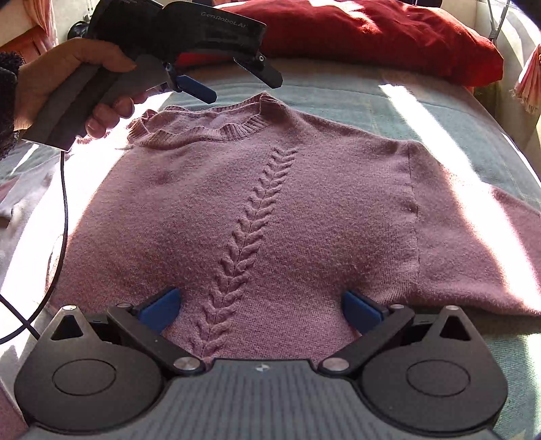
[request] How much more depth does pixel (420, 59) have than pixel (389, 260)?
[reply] About 21cm
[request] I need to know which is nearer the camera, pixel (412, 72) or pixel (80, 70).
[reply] Pixel (80, 70)
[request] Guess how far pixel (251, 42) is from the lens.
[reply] About 15cm
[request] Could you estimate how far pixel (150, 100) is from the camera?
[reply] About 39cm
